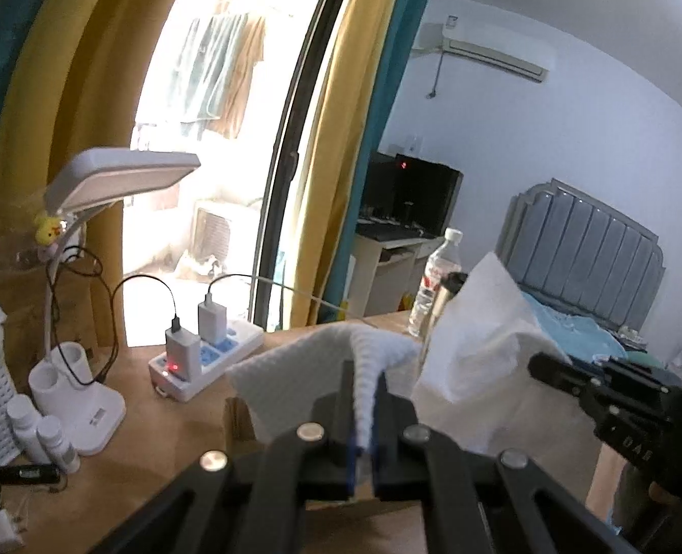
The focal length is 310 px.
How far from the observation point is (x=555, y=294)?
1.93m

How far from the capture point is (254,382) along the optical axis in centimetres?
15.0

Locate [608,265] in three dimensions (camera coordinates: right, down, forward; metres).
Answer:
(2.000, -0.124, 1.710)

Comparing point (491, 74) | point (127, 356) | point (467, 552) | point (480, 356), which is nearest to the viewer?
point (467, 552)

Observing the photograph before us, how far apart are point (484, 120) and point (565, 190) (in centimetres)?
76.5

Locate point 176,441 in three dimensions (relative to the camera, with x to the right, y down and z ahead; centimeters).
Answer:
(-18.7, 17.8, 27.7)

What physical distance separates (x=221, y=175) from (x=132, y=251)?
882 mm

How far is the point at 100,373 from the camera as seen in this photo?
31.2 centimetres

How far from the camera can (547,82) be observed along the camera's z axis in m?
1.57

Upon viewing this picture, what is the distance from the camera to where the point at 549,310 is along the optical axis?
169.7 cm

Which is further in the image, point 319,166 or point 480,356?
point 319,166

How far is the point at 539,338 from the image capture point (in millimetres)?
172

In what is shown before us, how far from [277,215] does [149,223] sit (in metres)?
1.18

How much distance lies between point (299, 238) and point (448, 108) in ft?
5.39

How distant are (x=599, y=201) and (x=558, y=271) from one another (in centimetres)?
63.9

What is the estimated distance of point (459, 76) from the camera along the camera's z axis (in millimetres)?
1816

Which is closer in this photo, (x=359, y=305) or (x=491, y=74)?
(x=359, y=305)

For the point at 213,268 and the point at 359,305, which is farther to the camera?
the point at 213,268

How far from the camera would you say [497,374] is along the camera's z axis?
18.0 centimetres

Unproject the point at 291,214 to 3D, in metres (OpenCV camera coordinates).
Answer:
(-0.204, -0.256, 1.260)

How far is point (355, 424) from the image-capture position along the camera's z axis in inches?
3.31

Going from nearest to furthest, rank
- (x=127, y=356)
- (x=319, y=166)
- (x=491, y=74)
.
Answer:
(x=127, y=356)
(x=319, y=166)
(x=491, y=74)

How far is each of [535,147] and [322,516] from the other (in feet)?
7.78
